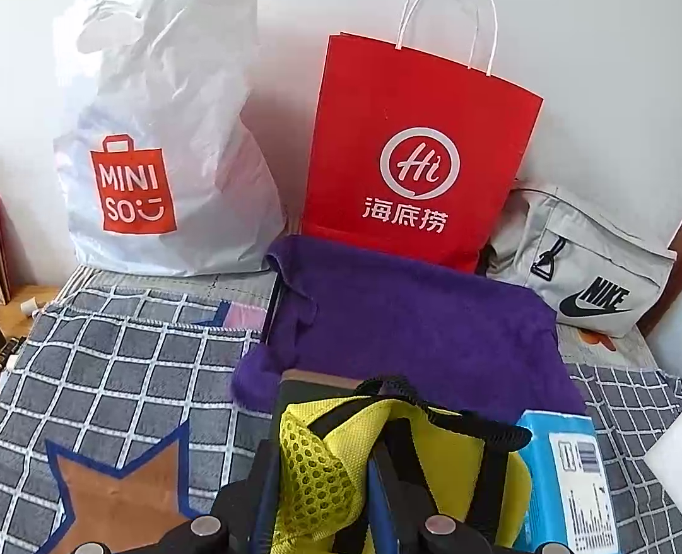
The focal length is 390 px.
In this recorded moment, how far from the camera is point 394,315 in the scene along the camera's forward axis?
43.0 cm

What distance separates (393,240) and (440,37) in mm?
274

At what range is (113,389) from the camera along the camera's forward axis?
291mm

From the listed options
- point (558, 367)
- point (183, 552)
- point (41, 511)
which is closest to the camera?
point (183, 552)

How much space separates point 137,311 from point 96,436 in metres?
0.144

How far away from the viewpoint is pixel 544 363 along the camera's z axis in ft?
1.322

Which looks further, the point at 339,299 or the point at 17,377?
the point at 339,299

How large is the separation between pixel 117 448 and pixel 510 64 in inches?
24.03

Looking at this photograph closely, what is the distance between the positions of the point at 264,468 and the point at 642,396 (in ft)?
1.943

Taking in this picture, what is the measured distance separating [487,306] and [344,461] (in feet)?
1.369

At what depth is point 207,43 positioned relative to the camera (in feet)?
0.838

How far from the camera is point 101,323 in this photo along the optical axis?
33.4 centimetres

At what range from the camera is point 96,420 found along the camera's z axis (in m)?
0.262

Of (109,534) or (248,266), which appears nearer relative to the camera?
(109,534)

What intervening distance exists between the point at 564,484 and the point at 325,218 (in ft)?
1.200

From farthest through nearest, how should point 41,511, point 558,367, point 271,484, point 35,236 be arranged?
1. point 35,236
2. point 558,367
3. point 41,511
4. point 271,484

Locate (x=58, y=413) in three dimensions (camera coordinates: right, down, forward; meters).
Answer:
(-0.245, 0.106, 0.255)

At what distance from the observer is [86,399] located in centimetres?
27.6

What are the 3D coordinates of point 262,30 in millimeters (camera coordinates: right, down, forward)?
(-89, -309, 401)

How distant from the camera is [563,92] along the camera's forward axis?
1.457 ft

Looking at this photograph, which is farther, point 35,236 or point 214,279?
point 35,236

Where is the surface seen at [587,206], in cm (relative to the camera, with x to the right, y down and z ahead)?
(32.2, -10.8, 43.5)

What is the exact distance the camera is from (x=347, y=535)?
9.5 centimetres
